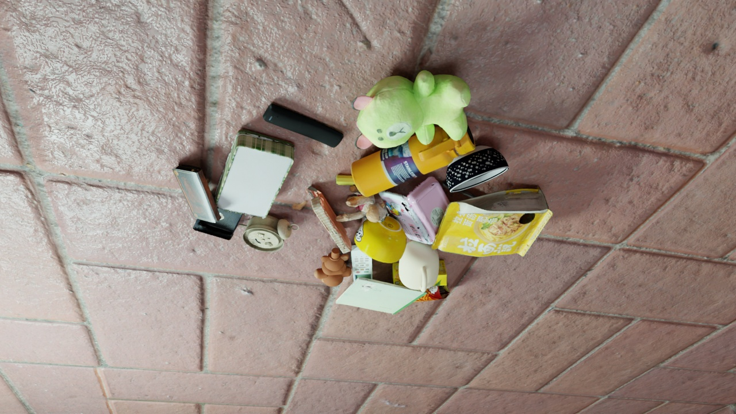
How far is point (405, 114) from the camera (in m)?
0.84
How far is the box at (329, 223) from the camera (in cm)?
115.0
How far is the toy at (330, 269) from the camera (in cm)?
131.6
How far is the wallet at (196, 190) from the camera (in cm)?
106.0
